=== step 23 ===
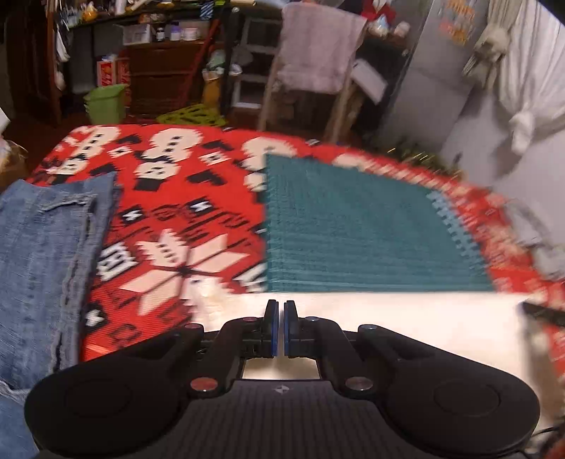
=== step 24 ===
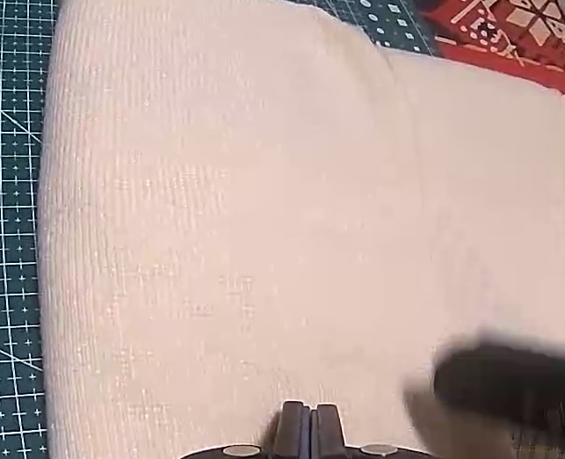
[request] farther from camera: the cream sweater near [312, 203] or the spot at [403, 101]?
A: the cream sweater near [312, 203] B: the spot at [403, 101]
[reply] B: the spot at [403, 101]
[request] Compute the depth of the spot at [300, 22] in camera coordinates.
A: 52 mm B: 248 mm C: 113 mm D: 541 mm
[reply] B: 248 mm
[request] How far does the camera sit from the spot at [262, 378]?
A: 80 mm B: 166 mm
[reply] B: 166 mm
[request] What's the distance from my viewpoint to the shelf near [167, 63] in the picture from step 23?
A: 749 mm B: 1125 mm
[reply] B: 1125 mm
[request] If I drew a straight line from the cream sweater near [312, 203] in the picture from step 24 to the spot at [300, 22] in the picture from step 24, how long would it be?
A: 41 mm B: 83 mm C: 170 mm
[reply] B: 83 mm
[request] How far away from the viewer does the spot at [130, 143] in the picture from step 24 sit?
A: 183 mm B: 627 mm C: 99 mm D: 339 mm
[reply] A: 183 mm
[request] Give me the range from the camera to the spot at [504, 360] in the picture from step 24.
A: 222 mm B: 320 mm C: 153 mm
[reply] C: 153 mm
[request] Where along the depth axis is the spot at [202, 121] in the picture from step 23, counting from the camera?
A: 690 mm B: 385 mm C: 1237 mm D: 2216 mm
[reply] C: 1237 mm
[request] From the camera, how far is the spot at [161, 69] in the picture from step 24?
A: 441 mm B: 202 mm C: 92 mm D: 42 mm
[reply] B: 202 mm
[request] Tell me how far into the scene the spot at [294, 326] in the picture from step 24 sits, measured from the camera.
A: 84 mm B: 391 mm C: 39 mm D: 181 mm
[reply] D: 181 mm
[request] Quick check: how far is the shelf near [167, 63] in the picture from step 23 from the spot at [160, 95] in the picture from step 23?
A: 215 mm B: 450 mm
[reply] A: 215 mm
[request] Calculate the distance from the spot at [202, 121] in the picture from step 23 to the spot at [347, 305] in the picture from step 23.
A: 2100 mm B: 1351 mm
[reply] B: 1351 mm
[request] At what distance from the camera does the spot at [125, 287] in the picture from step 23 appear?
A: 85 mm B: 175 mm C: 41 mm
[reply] B: 175 mm
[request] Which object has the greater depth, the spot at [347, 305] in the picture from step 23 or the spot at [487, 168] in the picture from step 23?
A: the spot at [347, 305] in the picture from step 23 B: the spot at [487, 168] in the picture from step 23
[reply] B: the spot at [487, 168] in the picture from step 23
